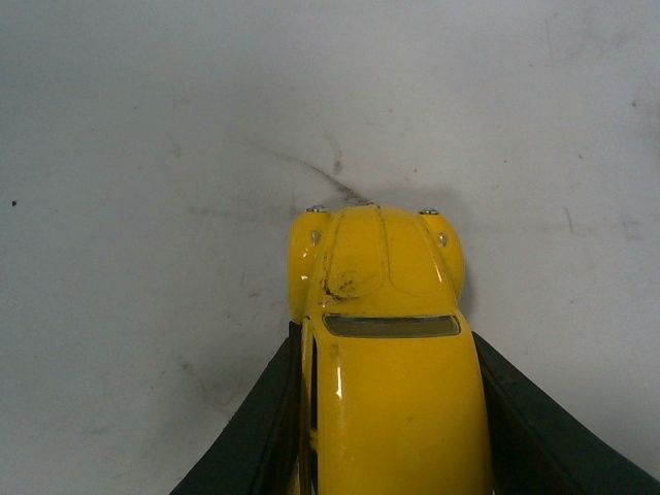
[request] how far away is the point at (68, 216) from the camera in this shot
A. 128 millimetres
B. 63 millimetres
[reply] A.
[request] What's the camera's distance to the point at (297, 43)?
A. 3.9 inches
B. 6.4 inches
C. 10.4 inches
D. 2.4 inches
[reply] B.
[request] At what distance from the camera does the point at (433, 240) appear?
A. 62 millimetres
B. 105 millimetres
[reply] B.
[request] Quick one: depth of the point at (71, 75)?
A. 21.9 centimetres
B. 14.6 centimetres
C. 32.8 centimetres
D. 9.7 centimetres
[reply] B.
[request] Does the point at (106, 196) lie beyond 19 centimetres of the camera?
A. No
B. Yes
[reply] A.
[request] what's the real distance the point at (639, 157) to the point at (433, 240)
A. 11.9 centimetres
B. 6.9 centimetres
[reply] A.
